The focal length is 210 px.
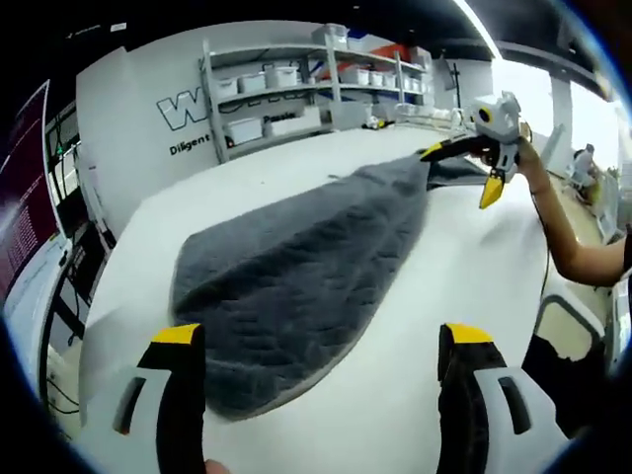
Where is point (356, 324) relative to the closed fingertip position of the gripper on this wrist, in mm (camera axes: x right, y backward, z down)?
(34, -46, 27)

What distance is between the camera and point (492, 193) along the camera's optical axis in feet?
0.695

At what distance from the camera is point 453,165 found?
1.520 feet

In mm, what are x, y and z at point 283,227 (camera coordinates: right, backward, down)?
(-56, -318, -13)

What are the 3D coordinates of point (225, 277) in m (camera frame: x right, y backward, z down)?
(-0.116, -0.234, 0.051)

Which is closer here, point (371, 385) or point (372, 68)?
point (371, 385)

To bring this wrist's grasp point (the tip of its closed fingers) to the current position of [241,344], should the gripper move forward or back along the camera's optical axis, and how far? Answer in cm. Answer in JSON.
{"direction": "forward", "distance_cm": 3.8}

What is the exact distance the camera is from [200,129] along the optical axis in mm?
2014

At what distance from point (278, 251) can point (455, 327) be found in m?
0.214

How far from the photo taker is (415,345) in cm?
14.9

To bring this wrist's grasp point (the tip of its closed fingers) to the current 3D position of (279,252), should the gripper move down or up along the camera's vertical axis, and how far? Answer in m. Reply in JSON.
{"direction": "up", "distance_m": 0.030}

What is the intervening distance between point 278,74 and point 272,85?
0.164m

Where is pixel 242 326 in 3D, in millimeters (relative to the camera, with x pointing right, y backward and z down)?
(-76, -179, 87)

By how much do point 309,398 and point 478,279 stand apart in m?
0.213

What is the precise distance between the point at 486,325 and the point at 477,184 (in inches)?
15.24

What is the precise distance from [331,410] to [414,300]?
0.129 meters

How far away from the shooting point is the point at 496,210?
29.3 cm

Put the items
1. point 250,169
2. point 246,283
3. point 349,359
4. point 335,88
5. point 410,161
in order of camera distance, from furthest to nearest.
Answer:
point 335,88 > point 250,169 > point 410,161 > point 246,283 > point 349,359

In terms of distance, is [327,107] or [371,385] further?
[327,107]

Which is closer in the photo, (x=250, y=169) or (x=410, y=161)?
(x=410, y=161)

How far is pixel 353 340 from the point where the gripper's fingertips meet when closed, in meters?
0.059

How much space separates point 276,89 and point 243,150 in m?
0.825

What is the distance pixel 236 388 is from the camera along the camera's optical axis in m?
0.127

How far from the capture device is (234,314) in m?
0.192

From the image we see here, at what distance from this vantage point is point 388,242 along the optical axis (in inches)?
10.00

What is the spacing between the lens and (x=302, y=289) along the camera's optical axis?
212 millimetres

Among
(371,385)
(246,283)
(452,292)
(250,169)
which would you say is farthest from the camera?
(250,169)
